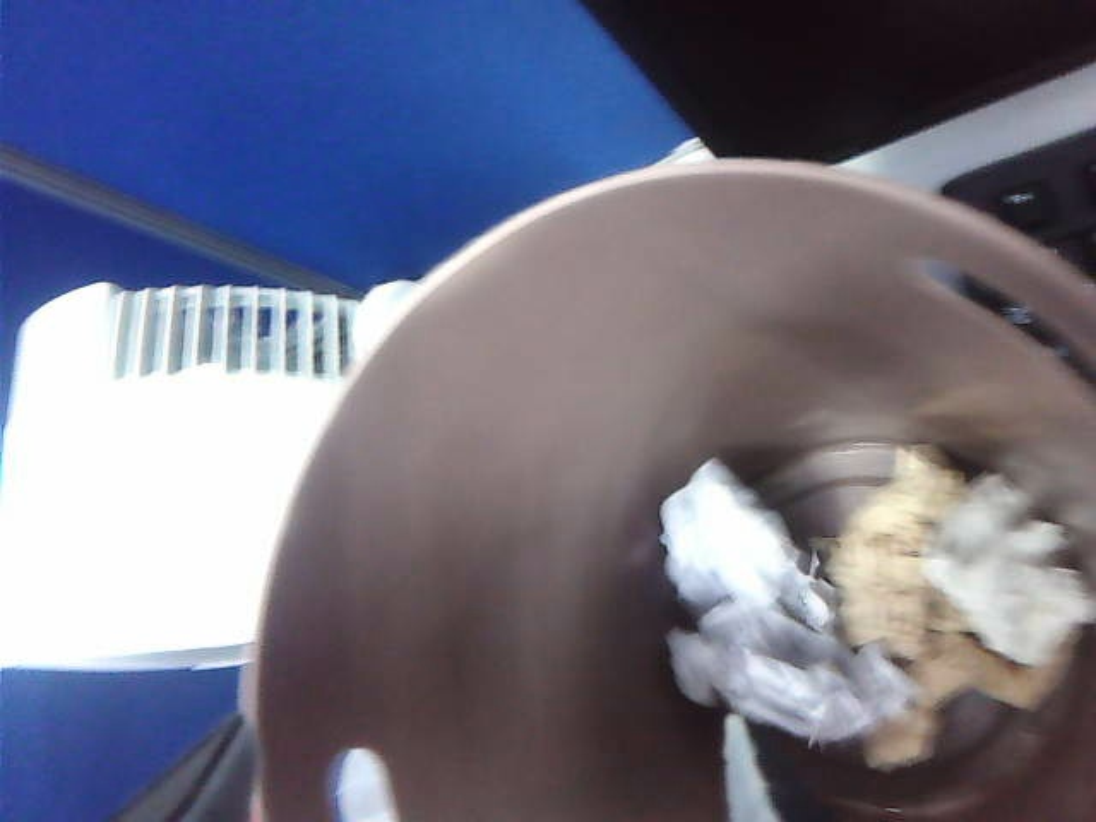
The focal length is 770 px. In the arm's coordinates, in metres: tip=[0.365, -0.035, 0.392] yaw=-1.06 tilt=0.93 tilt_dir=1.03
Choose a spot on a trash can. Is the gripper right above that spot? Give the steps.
Trash can: at (514, 495)
Where the gripper would land: (918, 661)
Error right in the image ≈ -0.095 m
Error up in the image ≈ 0.053 m
Image right, in the arm's axes = (cos(yaw), sin(yaw)) = (cos(-1.06), sin(-1.06)) = (0.489, -0.872)
Image up, in the arm's axes = (-sin(yaw), cos(yaw)) = (0.872, 0.489)
Move = error right * image right + error up * image up = -0.095 * (0.489, -0.872) + 0.053 * (0.872, 0.489) = (0.000, 0.109) m
New position = tip + move = (0.365, -0.035) + (0.000, 0.109) = (0.365, 0.074) m
Length of the move = sqrt(0.000^2 + 0.109^2) = 0.109 m
Lined up (within 0.02 m)? 0.109 >= 0.02, so no
